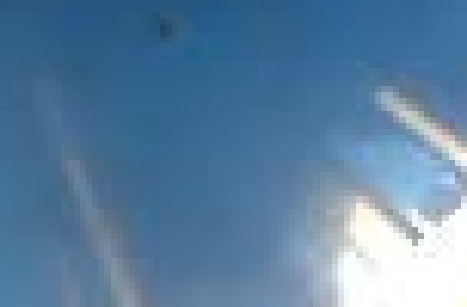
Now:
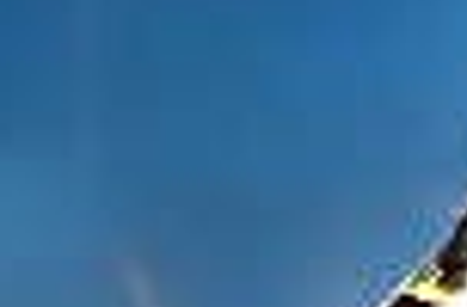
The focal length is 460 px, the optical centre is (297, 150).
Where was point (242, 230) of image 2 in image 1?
[153, 227]
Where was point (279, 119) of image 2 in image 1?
[265, 23]
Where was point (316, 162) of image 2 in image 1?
[314, 112]
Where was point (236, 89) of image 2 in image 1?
out of view
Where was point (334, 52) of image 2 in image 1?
out of view
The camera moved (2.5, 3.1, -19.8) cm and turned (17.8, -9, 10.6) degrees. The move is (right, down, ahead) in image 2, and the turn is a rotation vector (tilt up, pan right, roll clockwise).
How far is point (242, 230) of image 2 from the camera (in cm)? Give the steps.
Match in image 1: (153, 227)
Lens distortion: small
Without the rotation = (153, 227) rotated by (-17.8, 9, -10.6) degrees = (249, 403)
Shift in y = 403 − 230 = 173 px
Pixels from centre = 403 − 150 = 253 px
Depth = (focal length × move down − pixels from centre × move ahead) ÷ shift = (460 × 3.1 − 253 × (-19.8)) ÷ 173 = (1426 − (-5009.4)) ÷ 173 = 6435.4 ÷ 173 = 37.2 cm
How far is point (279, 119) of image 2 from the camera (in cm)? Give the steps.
Match in image 1: (265, 23)
Lens distortion: small
Without the rotation = (265, 23) rotated by (-17.8, 9, -10.6) degrees = (328, 170)
Shift in y = 170 − 119 = 51 px
Pixels from centre = 170 − 150 = 20 px
Depth = (focal length × move down − pixels from centre × move ahead) ÷ shift = (460 × 3.1 − 20 × (-19.8)) ÷ 51 = (1426 − (-396)) ÷ 51 = 1822 ÷ 51 = 35.7 cm
